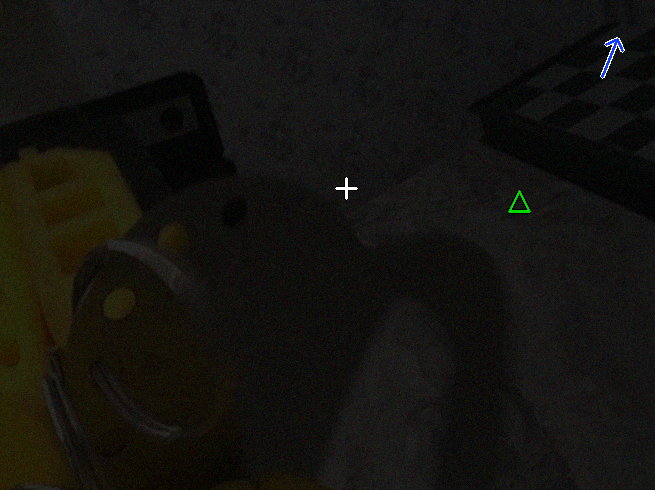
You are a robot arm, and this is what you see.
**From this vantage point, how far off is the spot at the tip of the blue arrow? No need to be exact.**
70 cm.

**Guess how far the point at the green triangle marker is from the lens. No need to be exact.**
62 cm.

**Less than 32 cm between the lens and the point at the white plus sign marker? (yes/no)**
No.

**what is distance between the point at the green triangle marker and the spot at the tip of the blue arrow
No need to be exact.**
22 cm.

